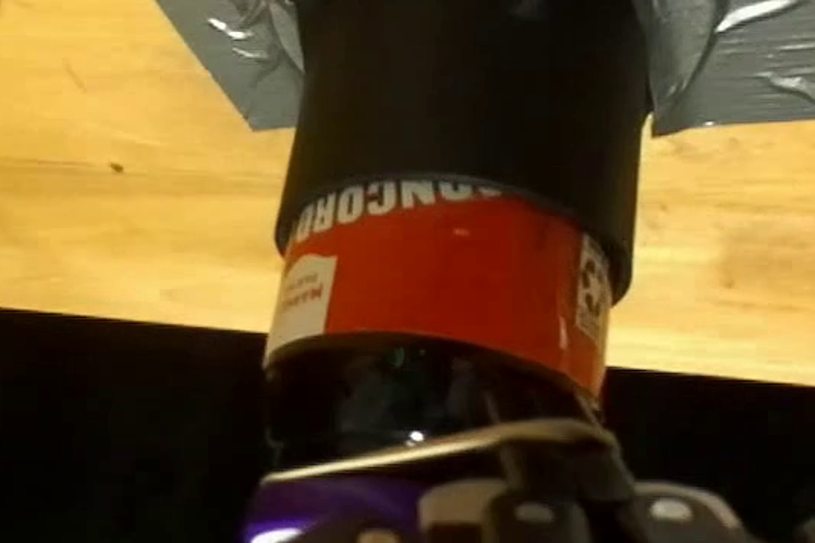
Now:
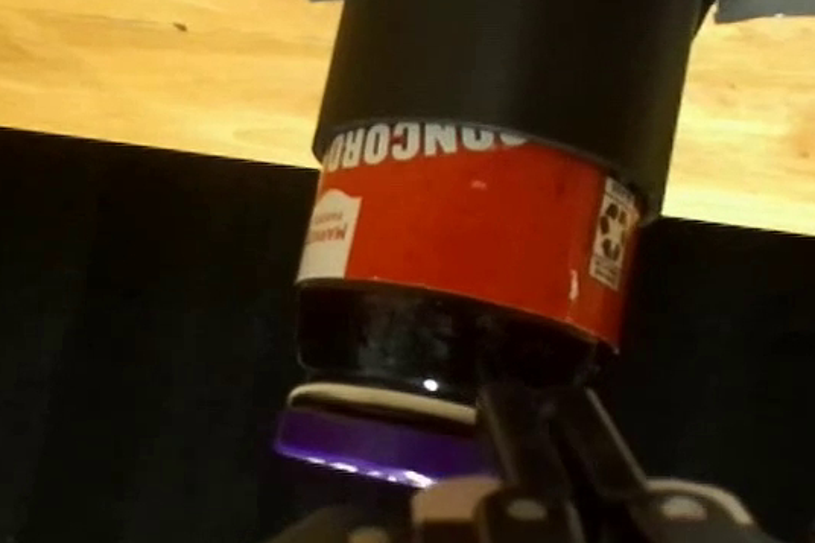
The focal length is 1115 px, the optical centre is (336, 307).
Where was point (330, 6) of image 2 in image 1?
[273, 134]
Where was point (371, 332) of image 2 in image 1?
[355, 386]
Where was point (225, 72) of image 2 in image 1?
[158, 219]
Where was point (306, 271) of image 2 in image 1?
[279, 340]
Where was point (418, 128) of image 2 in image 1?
[394, 185]
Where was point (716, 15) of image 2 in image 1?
[653, 124]
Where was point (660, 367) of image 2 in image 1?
hidden
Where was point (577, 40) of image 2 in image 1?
[542, 107]
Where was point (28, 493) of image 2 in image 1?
out of view
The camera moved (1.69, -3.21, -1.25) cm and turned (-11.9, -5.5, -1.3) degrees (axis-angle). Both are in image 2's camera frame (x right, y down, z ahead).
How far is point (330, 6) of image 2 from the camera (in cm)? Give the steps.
In image 1: (273, 134)
Lens distortion: small
With the camera's turn undone = (273, 134) rotated by (11.9, 5.5, 1.3) degrees = (387, -115)
Disparity in y = -115 - 6 = -121 px
Pixels from centre = -115 - 307 = -422 px
Depth = (focal length * move down - pixels from centre * move ahead) / disparity = (1115 * (-3.21) - (-422) * (-1.25)) / (-121) = (-3579.15 - 527.5) / (-121) = -4106.65 / (-121) = 33.9 cm
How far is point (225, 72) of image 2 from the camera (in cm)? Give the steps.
In image 1: (158, 219)
Lens distortion: small
With the camera's turn undone = (158, 219) rotated by (11.9, 5.5, 1.3) degrees = (267, -22)
Disparity in y = -22 - 72 = -94 px
Pixels from centre = -22 - 307 = -329 px
Depth = (focal length * move down - pixels from centre * move ahead) / disparity = (1115 * (-3.21) - (-329) * (-1.25)) / (-94) = (-3579.15 - 411.25) / (-94) = -3990.4 / (-94) = 42.5 cm
